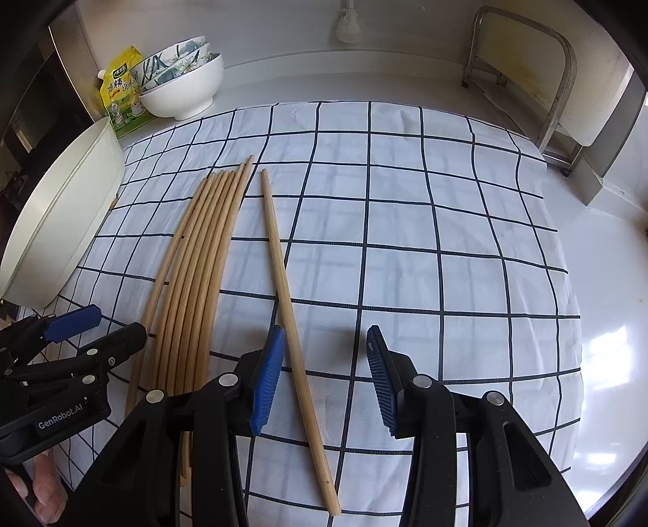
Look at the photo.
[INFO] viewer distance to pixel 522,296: 0.124 metres.
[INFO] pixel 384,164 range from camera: 0.182 metres.
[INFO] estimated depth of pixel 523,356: 0.109 metres.
